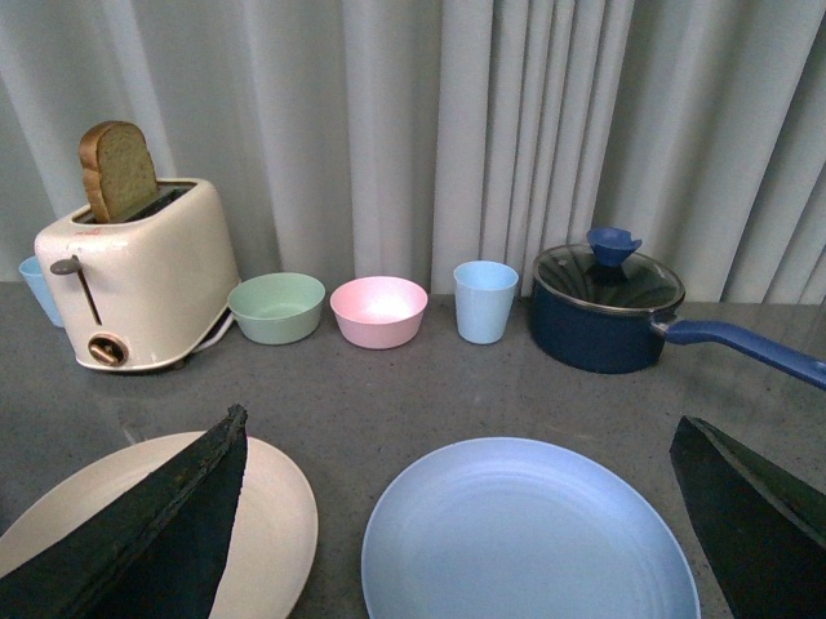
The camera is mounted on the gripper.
[request] How far am I from the cream plate @ (276, 519), measured at the fingertips? Measure in centimetres. Return JSON.
[reply] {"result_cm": 33.7}
[request] How far do I need to slide sideways to line up with the light blue plate @ (494, 528)? Measure in centimetres. Return JSON. Use signs: + is left.
[reply] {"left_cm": -5.4}
[request] Please estimate how far the light blue plate @ (494, 528) lies ahead of the gripper tips along its pointing axis. Measure in centimetres. Return JSON.
[reply] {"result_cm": 18.5}
[request] In camera terms, does the TCP go up or down to point at the light blue plate @ (494, 528)? Return JSON.
[reply] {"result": "down"}
